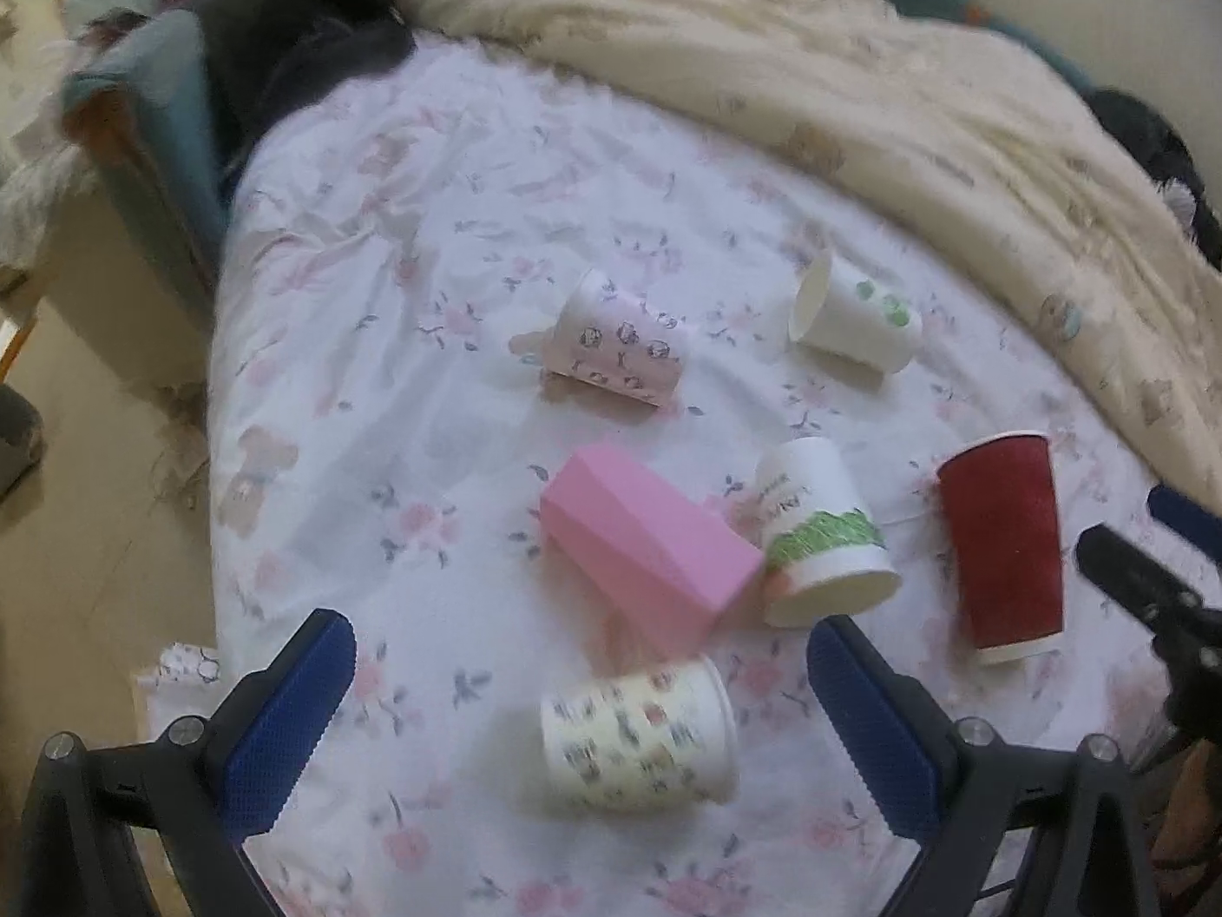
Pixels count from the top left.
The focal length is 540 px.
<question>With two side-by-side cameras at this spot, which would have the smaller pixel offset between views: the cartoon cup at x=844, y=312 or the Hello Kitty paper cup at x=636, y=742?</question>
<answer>the cartoon cup</answer>
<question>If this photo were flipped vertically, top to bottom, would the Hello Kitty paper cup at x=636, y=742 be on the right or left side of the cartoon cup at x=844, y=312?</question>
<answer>left</answer>
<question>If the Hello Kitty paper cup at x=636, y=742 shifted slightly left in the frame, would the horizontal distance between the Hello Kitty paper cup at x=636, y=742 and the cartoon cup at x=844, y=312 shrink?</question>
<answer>no</answer>
